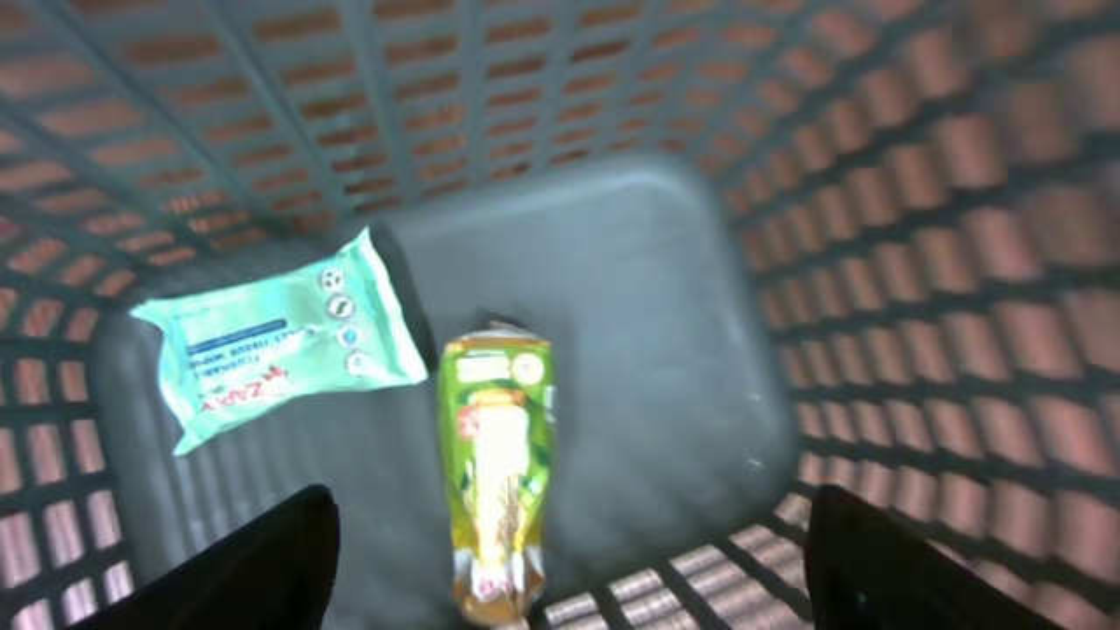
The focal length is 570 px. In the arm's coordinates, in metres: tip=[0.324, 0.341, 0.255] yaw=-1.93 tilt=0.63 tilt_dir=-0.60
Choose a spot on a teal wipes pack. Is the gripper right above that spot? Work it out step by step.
Teal wipes pack: pixel (273, 340)
Going straight down, the gripper lands at: (493, 442)
Error right in the image ~ -0.110 m
Error up in the image ~ 0.048 m
Image right, in the arm's axes = (cos(yaw), sin(yaw)) = (cos(-1.93), sin(-1.93)) = (-0.352, -0.936)
Image up, in the arm's axes = (-sin(yaw), cos(yaw)) = (0.936, -0.352)
Move = error right * image right + error up * image up = -0.110 * (-0.352, -0.936) + 0.048 * (0.936, -0.352) = (0.084, 0.086) m
Goal = tip + move = (0.324, 0.341) + (0.084, 0.086) = (0.408, 0.427) m
Length of the move = sqrt(0.084**2 + 0.086**2) = 0.120 m
Lined up (within 0.02 m)? 0.120 >= 0.02, so no
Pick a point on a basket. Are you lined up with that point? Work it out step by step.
Basket: pixel (884, 132)
Going straight down, the gripper lands at: (493, 442)
Error right in the image ~ 0.150 m
Error up in the image ~ 0.130 m
Image right, in the arm's axes = (cos(yaw), sin(yaw)) = (cos(-1.93), sin(-1.93)) = (-0.352, -0.936)
Image up, in the arm's axes = (-sin(yaw), cos(yaw)) = (0.936, -0.352)
Move = error right * image right + error up * image up = 0.150 * (-0.352, -0.936) + 0.130 * (0.936, -0.352) = (0.069, -0.186) m
Goal = tip + move = (0.324, 0.341) + (0.069, -0.186) = (0.393, 0.155) m
Length of the move = sqrt(0.069**2 + (-0.186)**2) = 0.198 m
Lined up (within 0.02 m)? 0.198 >= 0.02, so no
